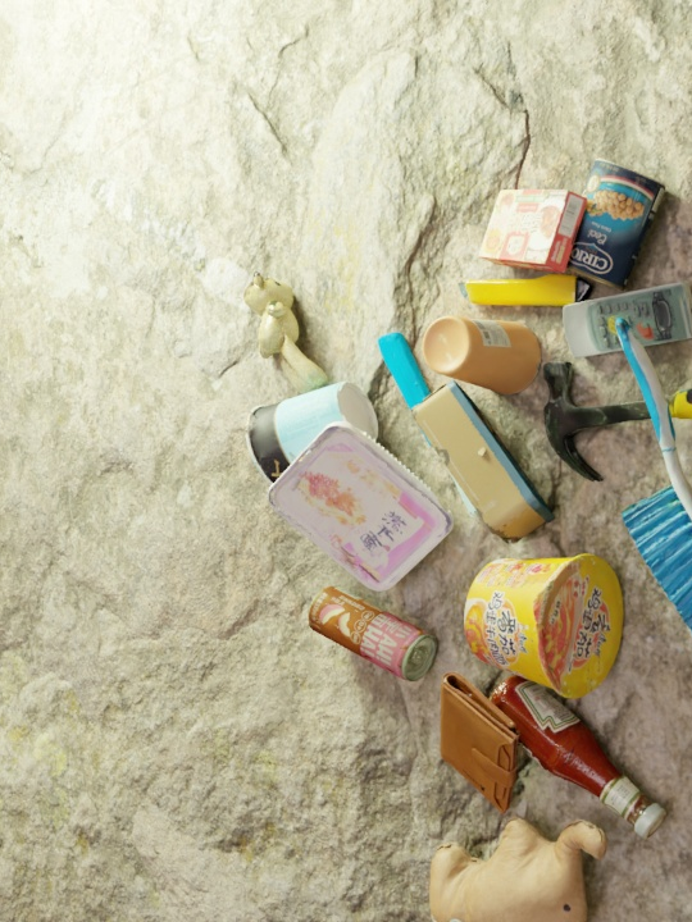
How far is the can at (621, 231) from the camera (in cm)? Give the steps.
Edge pixels: (630, 170), (589, 279)
Physical span: about 11.4 cm
Span in pixels = sqrt((630 - 589)^2 + (279 - 170)^2) = 116 px
Focal length: about 1180 px
Depth = focal length * physical span / span in pixels = 1180 * 11.4 / 116 = 116.0 cm
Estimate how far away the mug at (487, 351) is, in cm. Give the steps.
Edge pixels: (423, 332), (539, 369)
Physical span: about 12.4 cm
Span in pixels = sqrt((539 - 423)^2 + (369 - 332)^2) = 122 px
Depth = focal length * physical span / span in pixels = 1180 * 12.4 / 122 = 119.9 cm
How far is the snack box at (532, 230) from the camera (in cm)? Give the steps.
Edge pixels: (544, 188), (520, 268)
Physical span: about 8.4 cm
Span in pixels = sqrt((544 - 520)^2 + (268 - 188)^2) = 84 px
Depth = focal length * physical span / span in pixels = 1180 * 8.4 / 84 = 118.0 cm
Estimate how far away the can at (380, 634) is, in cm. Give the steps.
Edge pixels: (313, 599), (432, 666)
Physical span: about 15.1 cm
Span in pixels = sqrt((432 - 313)^2 + (666 - 599)^2) = 137 px
Depth = focal length * physical span / span in pixels = 1180 * 15.1 / 137 = 130.1 cm
